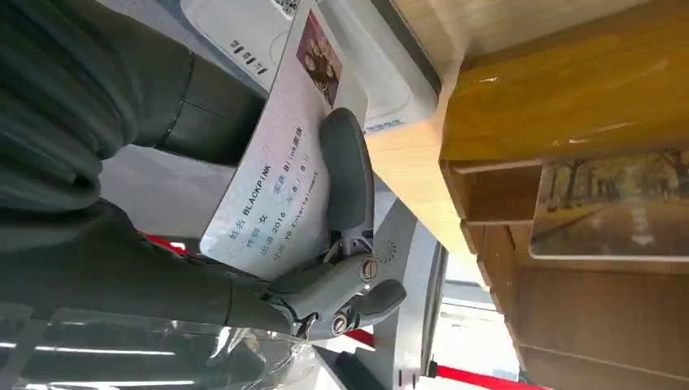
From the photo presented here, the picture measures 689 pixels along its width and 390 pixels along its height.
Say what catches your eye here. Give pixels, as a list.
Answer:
- card [271,191]
- dark strip [409,49]
- tree-lined path [610,208]

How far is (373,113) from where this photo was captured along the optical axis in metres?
0.203

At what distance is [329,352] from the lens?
1.165m

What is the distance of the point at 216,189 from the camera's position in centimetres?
271.4
